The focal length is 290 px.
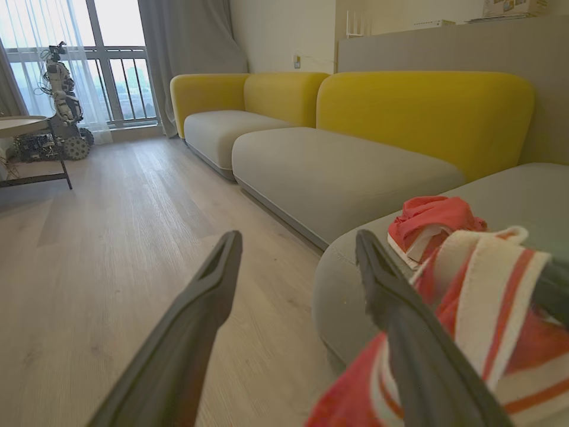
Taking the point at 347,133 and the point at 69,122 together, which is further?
the point at 69,122

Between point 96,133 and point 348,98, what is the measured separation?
2862 mm

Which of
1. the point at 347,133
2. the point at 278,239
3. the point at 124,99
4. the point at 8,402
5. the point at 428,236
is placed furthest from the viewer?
the point at 124,99

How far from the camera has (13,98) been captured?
100.91 inches

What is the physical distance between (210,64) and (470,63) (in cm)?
287.0

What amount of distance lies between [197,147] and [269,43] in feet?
4.478

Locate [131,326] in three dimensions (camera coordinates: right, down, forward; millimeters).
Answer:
(-453, 335, 898)

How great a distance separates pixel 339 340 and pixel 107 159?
2.796 metres

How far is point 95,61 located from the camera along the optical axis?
120.66 inches

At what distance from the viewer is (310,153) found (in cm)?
120.9

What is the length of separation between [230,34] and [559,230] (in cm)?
371.6

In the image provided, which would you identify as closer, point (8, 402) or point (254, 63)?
point (8, 402)

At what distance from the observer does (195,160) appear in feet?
8.301

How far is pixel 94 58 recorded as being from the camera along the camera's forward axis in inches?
119.95

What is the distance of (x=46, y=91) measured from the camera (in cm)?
265.4

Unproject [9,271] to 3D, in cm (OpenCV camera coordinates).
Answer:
(-108.4, 23.1, 118.8)

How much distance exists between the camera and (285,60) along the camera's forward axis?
2.678m

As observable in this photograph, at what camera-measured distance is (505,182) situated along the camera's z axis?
803 millimetres

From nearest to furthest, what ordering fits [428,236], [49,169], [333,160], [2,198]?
[428,236] → [333,160] → [2,198] → [49,169]

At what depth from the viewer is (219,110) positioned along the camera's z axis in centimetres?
282.6

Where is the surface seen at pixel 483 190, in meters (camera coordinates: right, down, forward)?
(0.547, -0.063, 0.752)

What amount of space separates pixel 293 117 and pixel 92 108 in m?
2.341

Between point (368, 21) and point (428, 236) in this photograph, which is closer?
point (428, 236)
